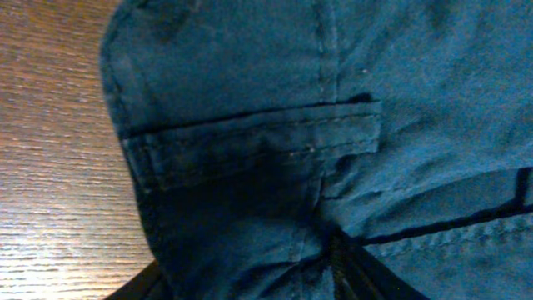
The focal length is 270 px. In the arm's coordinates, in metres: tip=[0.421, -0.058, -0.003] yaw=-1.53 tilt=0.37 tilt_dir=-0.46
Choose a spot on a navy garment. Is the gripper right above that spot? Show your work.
Navy garment: at (313, 113)
Spot straight below the gripper: (261, 238)
Error right in the picture ≈ 0.018 m
Error up in the picture ≈ 0.046 m
Picture right, in the arm's axes = (cos(yaw), sin(yaw)) = (cos(-1.53), sin(-1.53)) = (0.041, -0.999)
Picture up, in the arm's axes = (-sin(yaw), cos(yaw)) = (0.999, 0.041)
Move = error right × picture right + error up × picture up = 0.018 × (0.041, -0.999) + 0.046 × (0.999, 0.041) = (0.047, -0.016) m
Goal = tip + move = (0.421, -0.058) + (0.047, -0.016) = (0.468, -0.074) m
Distance to move = √(0.047² + (-0.016)²) = 0.050 m
Lined up (within 0.02 m)? 0.050 ≥ 0.02, so no
